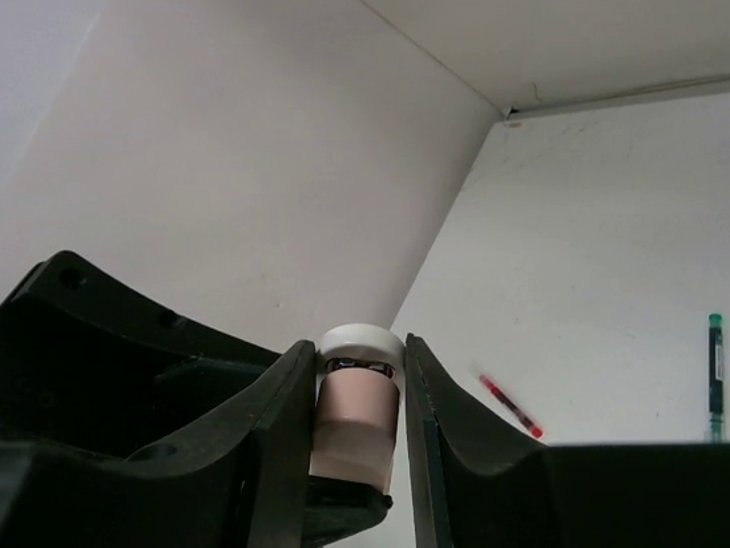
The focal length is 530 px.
Looking at this photo, is the spot at [418, 403] farther from the camera than the spot at [226, 81]? Write 1 for yes and 0 for no. -> 0
what depth is the spot at [148, 29] at
Give it in m. Number only. -> 0.690
How far apart, point to point, are the spot at [156, 351] and the spot at [468, 262], in m? Number only. -> 0.621
